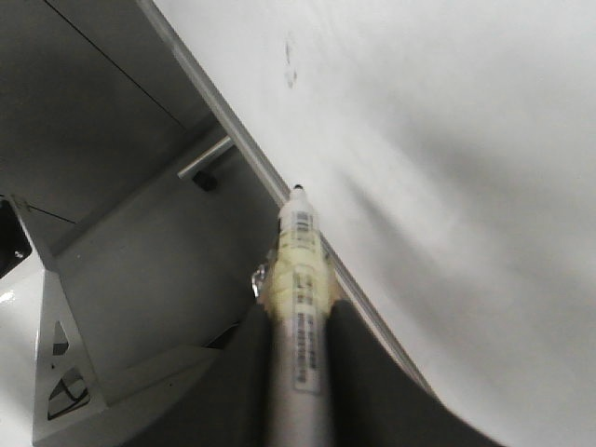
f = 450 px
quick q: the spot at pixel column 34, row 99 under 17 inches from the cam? no
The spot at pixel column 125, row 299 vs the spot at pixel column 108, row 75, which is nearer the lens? the spot at pixel column 108, row 75
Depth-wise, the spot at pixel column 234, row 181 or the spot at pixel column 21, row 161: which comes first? the spot at pixel column 21, row 161
